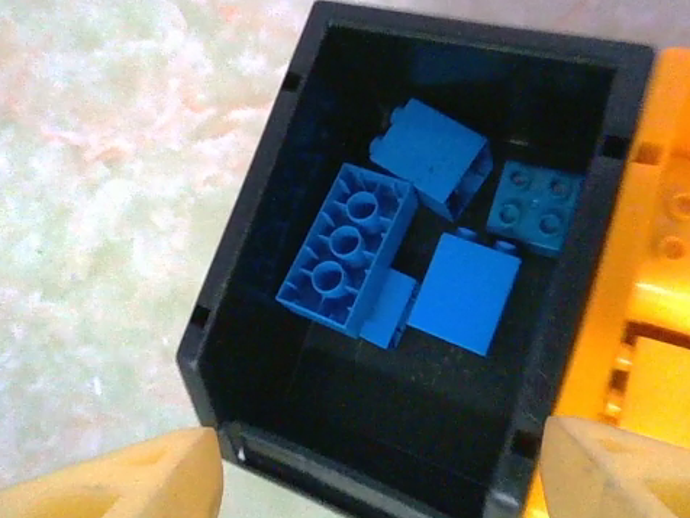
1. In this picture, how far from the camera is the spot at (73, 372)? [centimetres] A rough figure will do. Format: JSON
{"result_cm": 31}
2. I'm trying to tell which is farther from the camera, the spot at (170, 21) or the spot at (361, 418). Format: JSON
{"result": "spot at (170, 21)"}
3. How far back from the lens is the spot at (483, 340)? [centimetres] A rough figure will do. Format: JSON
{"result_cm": 21}
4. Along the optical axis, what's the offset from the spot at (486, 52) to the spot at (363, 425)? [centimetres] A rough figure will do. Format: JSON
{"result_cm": 6}
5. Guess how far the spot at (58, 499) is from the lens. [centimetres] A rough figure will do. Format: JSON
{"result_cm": 7}
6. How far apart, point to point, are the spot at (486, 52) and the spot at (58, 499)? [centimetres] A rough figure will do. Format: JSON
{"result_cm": 17}
